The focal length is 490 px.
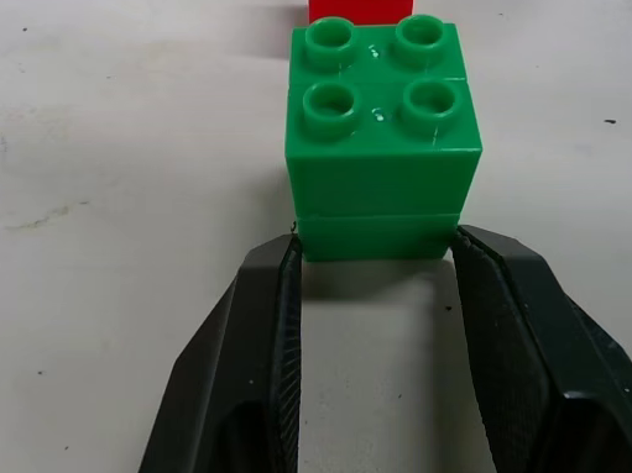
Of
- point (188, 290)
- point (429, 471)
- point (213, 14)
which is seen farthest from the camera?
point (213, 14)

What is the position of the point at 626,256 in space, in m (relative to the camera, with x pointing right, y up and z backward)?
(0.067, -0.004, -0.102)

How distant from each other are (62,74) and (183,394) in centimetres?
12.2

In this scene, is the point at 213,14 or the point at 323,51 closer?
the point at 323,51

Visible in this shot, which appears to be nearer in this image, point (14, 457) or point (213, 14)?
point (14, 457)

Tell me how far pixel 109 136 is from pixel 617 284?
0.419ft

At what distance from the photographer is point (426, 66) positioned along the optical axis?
0.301 feet

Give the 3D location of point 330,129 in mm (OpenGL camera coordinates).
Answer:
(3, 18, -83)

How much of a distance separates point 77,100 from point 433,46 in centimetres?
10.4

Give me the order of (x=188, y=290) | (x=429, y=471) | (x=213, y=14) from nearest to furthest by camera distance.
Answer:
1. (x=429, y=471)
2. (x=188, y=290)
3. (x=213, y=14)

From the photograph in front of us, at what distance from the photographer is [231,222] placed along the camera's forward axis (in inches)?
4.40

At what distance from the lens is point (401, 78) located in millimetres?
91

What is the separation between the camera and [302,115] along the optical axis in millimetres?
89

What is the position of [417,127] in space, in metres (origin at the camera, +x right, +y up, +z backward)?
(0.018, 0.019, -0.083)

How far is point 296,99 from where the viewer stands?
0.092 metres

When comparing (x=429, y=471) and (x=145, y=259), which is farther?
(x=145, y=259)

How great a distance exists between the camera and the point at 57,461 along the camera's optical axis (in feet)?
0.280

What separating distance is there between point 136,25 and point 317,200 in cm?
11.1

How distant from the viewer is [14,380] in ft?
0.309

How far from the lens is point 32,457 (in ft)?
0.282

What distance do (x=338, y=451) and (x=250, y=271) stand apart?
0.115 feet

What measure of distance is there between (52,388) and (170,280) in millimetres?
29

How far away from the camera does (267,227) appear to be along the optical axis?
0.110 m
